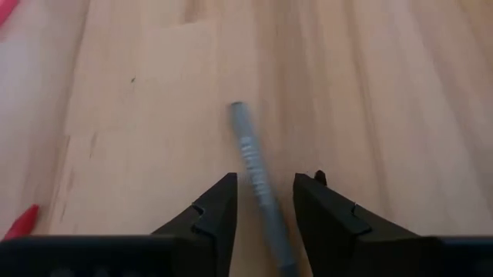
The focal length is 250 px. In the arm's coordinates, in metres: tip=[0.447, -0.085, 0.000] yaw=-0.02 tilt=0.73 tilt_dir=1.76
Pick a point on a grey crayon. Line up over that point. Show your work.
Grey crayon: at (274, 226)
Where the gripper would land: (268, 182)
Error right in the image ≈ 0.001 m
Error up in the image ≈ -0.018 m
Image right, in the arm's axes = (cos(yaw), sin(yaw)) = (cos(-0.02), sin(-0.02)) = (1.000, -0.020)
Image up, in the arm's axes = (-sin(yaw), cos(yaw)) = (0.020, 1.000)
Move = error right * image right + error up * image up = 0.001 * (1.000, -0.020) + (-0.018) * (0.020, 1.000) = (0.001, -0.018) m
New position = tip + move = (0.447, -0.085) + (0.001, -0.018) = (0.448, -0.103) m
Length of the move = sqrt(0.001^2 + (-0.018)^2) = 0.018 m
Lined up already (within 0.02 m)? 0.018 < 0.02, so yes
